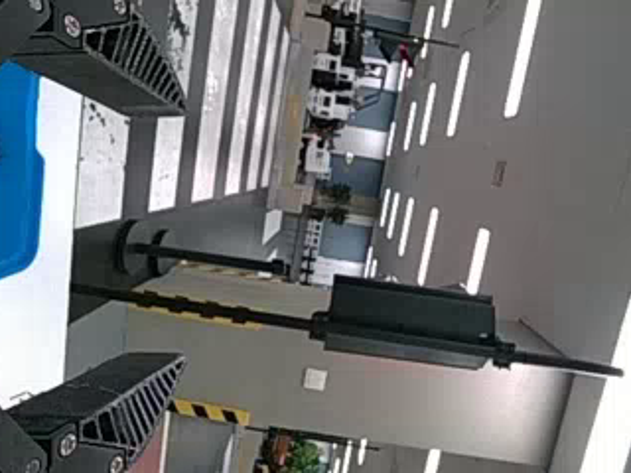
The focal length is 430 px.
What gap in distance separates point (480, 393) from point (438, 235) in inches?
158.19

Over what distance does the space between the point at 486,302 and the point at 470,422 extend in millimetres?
1160

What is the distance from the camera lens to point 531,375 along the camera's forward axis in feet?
8.119

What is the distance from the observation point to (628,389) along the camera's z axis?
1.993m

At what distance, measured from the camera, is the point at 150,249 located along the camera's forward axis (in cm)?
253.8

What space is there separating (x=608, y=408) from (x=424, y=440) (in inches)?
41.05

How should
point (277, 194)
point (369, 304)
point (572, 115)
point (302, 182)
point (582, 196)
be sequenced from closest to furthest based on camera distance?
point (369, 304) → point (582, 196) → point (572, 115) → point (277, 194) → point (302, 182)

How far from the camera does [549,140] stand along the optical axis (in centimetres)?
335.6

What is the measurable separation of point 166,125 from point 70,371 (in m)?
1.513

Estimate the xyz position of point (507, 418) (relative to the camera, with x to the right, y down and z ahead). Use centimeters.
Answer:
(117.9, 112.1, 253.6)

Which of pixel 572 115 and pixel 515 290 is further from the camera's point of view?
pixel 515 290

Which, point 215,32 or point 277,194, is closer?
point 215,32

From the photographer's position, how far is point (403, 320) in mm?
1790

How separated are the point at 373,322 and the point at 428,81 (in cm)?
825.6

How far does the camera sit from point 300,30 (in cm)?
653.7

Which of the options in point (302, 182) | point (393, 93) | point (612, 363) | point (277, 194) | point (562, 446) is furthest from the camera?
point (393, 93)

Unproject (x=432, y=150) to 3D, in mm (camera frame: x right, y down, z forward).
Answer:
(2153, -1571, 7684)

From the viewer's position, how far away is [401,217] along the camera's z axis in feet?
30.492

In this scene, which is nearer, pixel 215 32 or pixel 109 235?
pixel 109 235

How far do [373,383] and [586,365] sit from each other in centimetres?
120.6

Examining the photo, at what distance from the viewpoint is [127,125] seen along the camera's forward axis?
225.9 cm

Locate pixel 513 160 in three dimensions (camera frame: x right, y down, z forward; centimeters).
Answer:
(193.1, -74.0, 402.8)

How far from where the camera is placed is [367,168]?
12.519m
